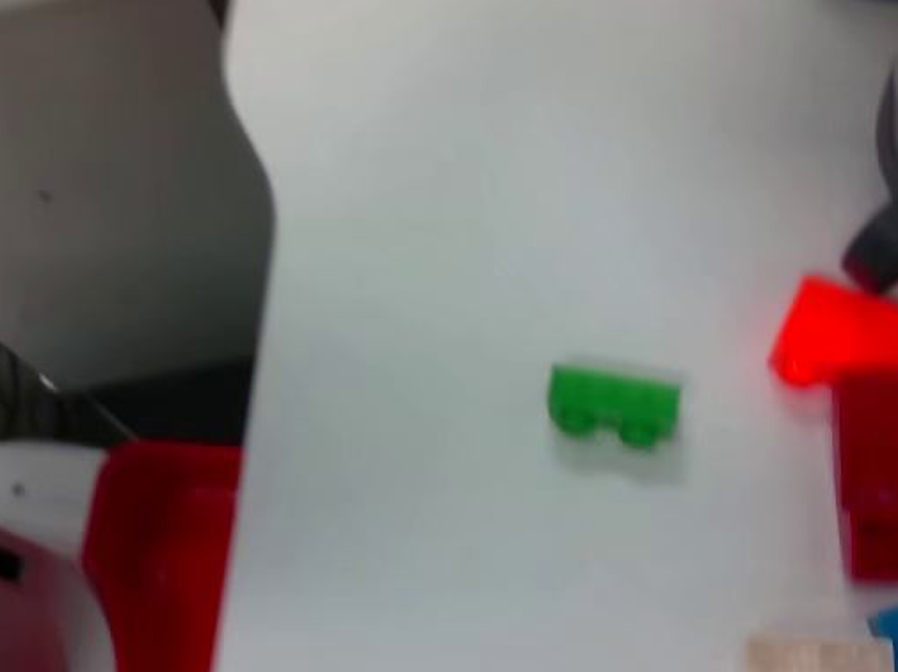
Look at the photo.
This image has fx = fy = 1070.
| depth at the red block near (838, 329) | 26.5cm |
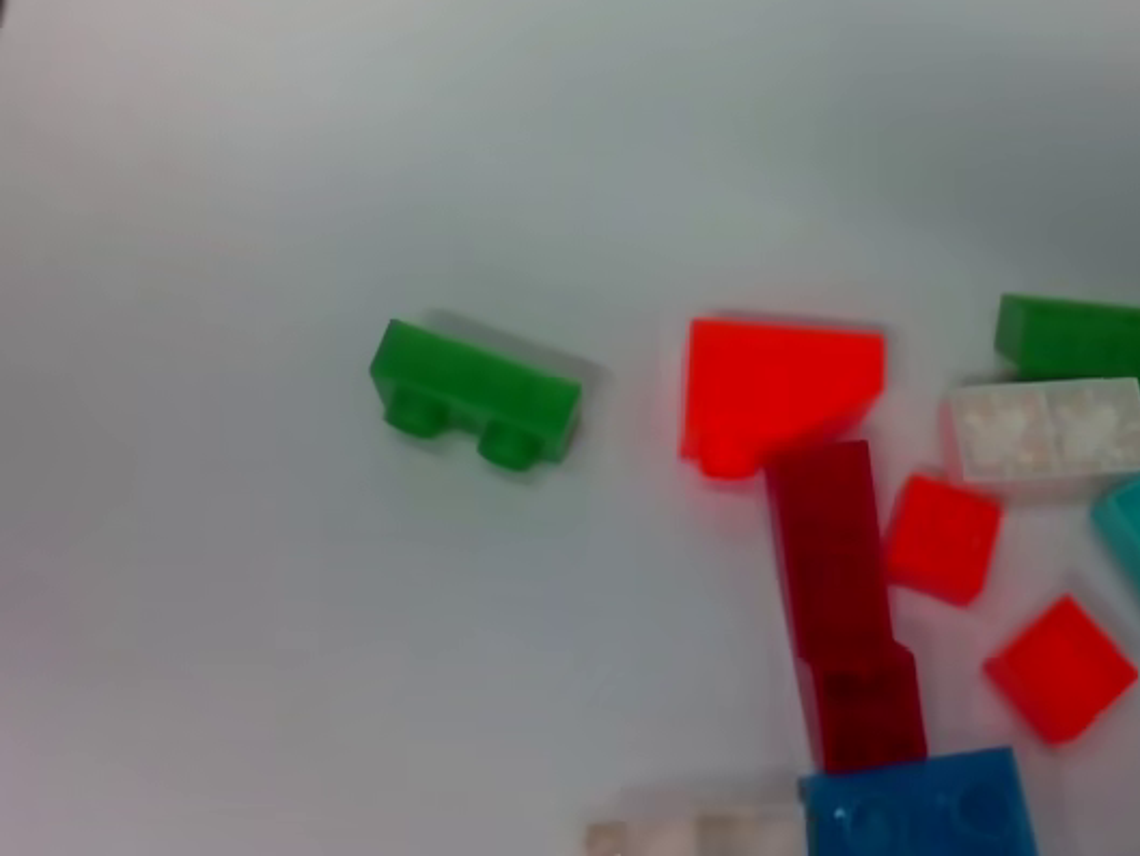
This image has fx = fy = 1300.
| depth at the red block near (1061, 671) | 20.2cm |
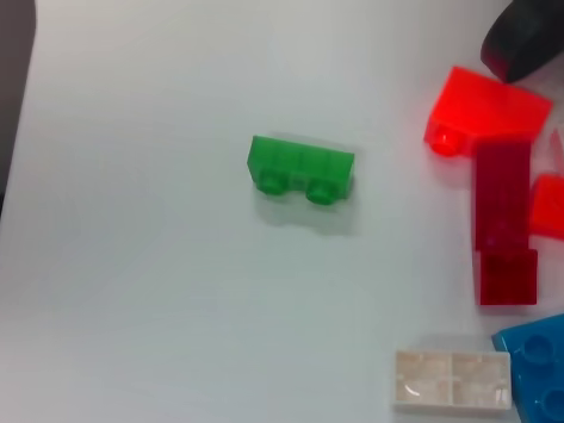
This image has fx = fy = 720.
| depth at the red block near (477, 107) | 22.2cm |
